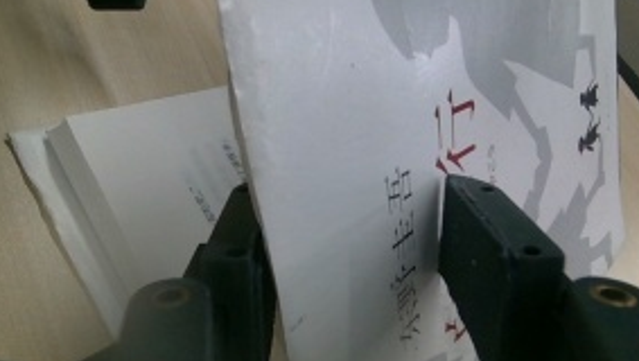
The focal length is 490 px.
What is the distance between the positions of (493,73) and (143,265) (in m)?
0.118

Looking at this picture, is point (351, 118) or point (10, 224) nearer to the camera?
point (351, 118)

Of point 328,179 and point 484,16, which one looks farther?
point 484,16

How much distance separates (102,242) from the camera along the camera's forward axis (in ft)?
0.495

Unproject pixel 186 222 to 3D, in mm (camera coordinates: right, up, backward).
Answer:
(-46, -14, -168)

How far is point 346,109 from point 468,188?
0.031 metres

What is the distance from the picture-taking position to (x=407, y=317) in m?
0.102

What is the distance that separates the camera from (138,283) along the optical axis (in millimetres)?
150

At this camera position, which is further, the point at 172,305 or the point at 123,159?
the point at 123,159

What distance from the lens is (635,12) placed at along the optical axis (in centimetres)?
134.2

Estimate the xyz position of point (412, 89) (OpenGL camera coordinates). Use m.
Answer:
(0.018, 0.018, -0.094)

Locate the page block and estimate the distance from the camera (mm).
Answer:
[152, 177], 170 mm

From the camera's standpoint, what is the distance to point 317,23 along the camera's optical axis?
0.076 m

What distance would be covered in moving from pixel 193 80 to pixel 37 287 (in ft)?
0.326

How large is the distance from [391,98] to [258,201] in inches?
1.31

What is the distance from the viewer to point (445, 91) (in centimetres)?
10.6

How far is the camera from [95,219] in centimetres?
15.3

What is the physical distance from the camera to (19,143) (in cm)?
15.3
